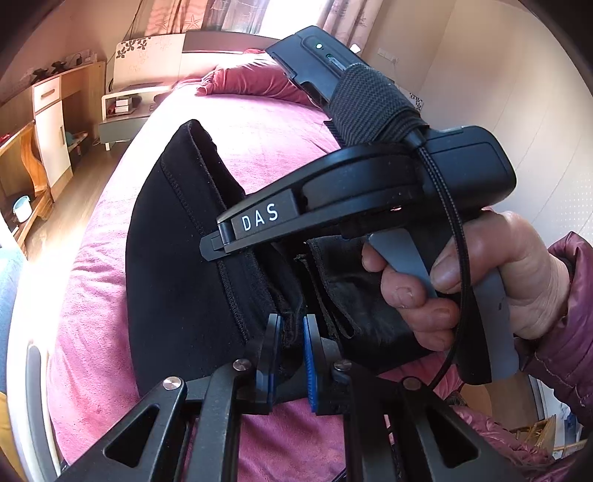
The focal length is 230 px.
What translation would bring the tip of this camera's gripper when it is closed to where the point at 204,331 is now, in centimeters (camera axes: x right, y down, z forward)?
(-6.5, 2.0, 2.5)

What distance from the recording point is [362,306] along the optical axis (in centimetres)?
21.8

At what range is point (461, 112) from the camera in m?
1.378

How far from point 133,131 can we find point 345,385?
1.718 m

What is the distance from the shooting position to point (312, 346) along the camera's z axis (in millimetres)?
94

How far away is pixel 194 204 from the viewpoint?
0.164m

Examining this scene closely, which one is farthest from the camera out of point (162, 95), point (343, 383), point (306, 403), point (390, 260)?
point (162, 95)

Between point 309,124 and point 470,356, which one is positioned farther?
point 309,124

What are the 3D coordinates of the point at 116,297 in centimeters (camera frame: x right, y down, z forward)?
(-19.2, 4.3, 19.3)

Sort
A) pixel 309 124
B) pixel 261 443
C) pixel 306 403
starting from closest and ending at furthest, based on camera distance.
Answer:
pixel 261 443, pixel 306 403, pixel 309 124

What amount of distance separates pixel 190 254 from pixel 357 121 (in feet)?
0.496

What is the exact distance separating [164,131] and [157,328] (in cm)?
54.0

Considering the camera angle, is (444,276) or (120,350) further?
(120,350)

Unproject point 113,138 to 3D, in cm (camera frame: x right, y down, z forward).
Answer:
(-121.9, -82.0, 103.5)

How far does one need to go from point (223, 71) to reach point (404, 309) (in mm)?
1149

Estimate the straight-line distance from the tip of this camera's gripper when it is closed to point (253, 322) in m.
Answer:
0.035

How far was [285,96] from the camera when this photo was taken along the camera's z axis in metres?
0.897

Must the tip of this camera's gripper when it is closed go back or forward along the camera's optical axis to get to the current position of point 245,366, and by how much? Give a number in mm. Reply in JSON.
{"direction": "back", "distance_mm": 53}

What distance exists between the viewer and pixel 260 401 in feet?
0.216

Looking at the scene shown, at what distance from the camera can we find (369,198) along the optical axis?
0.064m

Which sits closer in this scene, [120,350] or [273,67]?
[120,350]

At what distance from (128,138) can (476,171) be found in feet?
5.765

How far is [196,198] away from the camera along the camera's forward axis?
0.163 meters

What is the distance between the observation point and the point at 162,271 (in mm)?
171

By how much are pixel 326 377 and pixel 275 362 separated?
23mm

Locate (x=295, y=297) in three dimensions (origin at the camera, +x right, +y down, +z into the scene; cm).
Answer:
(0.3, 2.9, 16.9)

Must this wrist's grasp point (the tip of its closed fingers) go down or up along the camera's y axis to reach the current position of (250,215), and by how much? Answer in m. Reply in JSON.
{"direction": "up", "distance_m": 0.052}
